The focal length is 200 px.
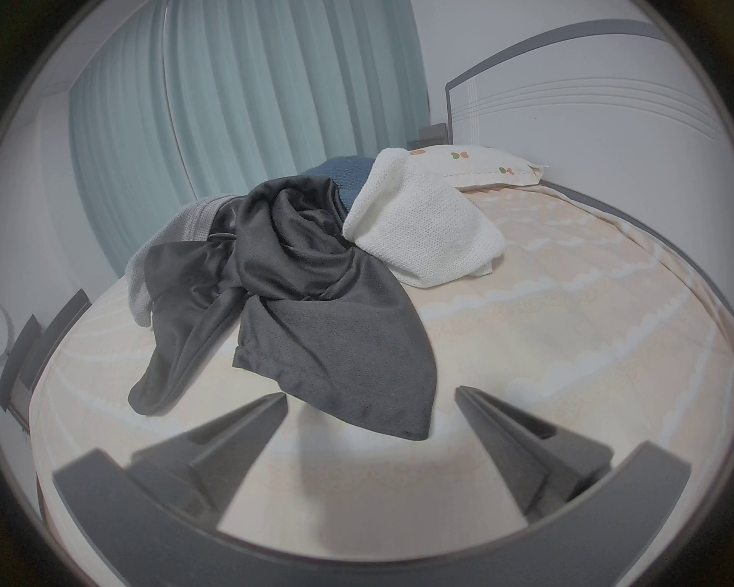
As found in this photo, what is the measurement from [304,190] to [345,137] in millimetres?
1238

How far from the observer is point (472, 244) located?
0.154 metres

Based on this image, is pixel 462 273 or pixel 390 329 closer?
pixel 390 329

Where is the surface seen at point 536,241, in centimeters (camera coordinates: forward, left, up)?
(19.6, -21.2, 6.5)

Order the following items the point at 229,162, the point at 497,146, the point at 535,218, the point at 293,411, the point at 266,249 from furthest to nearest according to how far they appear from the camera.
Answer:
the point at 229,162 > the point at 497,146 > the point at 535,218 > the point at 266,249 > the point at 293,411

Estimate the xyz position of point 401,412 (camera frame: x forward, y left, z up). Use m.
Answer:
(0.086, -0.017, -0.057)

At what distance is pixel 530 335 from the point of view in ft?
0.348

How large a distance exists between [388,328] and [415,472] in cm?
7.7

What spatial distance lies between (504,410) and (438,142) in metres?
1.264

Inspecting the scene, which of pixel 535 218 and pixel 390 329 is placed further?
pixel 535 218

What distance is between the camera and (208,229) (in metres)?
0.192

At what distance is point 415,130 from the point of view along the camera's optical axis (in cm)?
109.0

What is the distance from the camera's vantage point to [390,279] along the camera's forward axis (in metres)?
0.154

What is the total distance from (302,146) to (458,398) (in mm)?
1424

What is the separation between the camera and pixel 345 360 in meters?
0.108

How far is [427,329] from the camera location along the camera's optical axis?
0.427 ft

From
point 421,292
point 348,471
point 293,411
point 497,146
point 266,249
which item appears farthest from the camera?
point 497,146

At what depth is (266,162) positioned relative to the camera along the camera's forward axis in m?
1.047

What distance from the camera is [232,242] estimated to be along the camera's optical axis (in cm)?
21.3

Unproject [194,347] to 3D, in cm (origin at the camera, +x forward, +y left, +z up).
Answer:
(13.0, 14.4, -4.5)

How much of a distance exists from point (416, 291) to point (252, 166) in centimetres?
144.4

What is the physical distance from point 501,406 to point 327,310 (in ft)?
0.371

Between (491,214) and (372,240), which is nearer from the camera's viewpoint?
(372,240)
